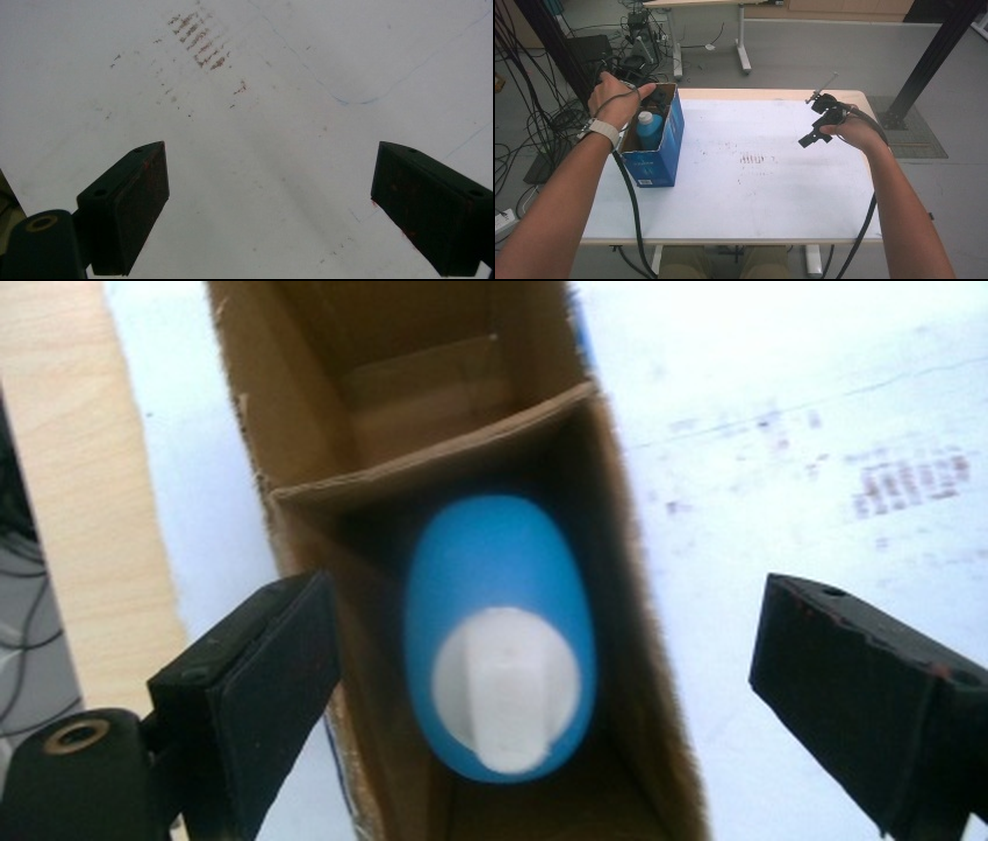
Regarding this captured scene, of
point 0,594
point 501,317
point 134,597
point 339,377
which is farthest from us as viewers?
point 0,594

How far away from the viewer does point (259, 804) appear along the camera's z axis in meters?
0.07

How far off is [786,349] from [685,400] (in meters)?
0.07

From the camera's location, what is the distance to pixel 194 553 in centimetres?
31.6

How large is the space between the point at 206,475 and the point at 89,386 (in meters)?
0.10

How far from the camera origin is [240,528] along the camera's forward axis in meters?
0.31

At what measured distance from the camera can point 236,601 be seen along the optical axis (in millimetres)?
315

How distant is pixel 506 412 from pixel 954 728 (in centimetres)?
26.6

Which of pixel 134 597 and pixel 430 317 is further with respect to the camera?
pixel 134 597

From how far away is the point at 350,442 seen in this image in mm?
282

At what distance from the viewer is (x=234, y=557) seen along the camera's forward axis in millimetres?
314

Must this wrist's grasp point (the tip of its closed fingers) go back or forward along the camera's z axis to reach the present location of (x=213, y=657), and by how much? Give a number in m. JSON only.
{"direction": "back", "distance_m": 0.047}

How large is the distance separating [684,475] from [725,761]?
0.568ft

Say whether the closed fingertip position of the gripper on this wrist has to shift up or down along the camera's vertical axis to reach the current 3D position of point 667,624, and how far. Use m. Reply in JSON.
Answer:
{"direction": "down", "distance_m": 0.030}

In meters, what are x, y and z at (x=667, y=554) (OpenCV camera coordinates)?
(0.104, -0.004, 0.304)

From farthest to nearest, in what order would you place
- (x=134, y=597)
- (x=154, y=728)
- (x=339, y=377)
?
(x=134, y=597)
(x=339, y=377)
(x=154, y=728)

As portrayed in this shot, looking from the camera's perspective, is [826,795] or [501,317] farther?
[826,795]

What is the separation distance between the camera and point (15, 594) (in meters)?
0.96

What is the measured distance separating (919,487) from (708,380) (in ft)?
0.47

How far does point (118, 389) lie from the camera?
0.32 meters

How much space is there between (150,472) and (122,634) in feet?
0.34

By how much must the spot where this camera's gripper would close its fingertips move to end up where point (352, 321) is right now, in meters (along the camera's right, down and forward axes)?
(-0.082, -0.130, 0.144)

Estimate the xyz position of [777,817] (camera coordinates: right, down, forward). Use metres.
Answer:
(0.170, 0.153, 0.302)

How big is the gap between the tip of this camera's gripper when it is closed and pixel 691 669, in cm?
22.6

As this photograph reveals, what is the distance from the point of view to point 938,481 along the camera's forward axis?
1.008ft

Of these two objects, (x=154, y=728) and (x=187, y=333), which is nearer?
(x=154, y=728)

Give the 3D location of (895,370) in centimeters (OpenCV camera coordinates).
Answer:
(24.6, -11.7, 30.8)
